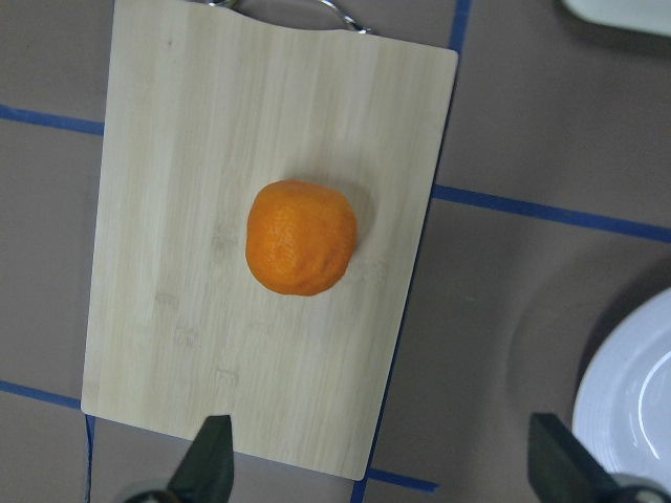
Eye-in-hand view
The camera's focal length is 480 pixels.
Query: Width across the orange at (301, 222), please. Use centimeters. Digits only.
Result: 6.5
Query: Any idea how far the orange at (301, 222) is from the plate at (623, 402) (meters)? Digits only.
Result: 0.262
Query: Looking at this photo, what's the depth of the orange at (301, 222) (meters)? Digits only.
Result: 0.277
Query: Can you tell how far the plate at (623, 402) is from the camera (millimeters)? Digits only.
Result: 341
